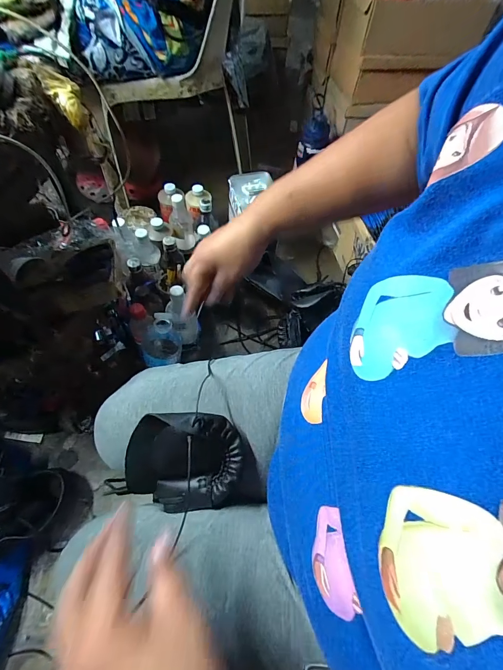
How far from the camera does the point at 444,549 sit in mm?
116

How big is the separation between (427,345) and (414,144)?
250 millimetres

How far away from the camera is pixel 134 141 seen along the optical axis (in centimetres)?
93.5

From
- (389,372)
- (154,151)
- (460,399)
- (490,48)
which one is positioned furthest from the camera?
(154,151)

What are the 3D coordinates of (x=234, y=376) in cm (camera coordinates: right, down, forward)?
(-1.8, 4.6, 36.8)

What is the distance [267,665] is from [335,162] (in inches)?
16.84

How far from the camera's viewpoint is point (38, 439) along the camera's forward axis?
720 millimetres

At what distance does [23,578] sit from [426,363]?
0.768m

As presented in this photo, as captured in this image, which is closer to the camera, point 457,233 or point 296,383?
point 457,233

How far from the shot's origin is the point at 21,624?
566 mm

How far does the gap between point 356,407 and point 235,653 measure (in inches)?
9.12

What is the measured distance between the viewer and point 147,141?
98.7cm

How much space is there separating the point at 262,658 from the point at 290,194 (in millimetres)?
398

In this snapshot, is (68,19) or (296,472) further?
(68,19)

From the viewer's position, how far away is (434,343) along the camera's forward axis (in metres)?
0.147

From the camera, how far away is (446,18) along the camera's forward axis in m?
0.805

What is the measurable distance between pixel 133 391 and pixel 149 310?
39.6 cm

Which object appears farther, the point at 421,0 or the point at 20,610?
the point at 421,0

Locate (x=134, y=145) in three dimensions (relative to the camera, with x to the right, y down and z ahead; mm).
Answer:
(-329, -530, 936)

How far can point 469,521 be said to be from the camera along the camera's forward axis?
11.3cm

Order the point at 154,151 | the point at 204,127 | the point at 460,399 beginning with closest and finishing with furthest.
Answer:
the point at 460,399
the point at 154,151
the point at 204,127

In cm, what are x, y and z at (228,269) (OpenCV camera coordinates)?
(-2.7, -7.6, 39.0)

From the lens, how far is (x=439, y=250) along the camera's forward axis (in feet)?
0.521
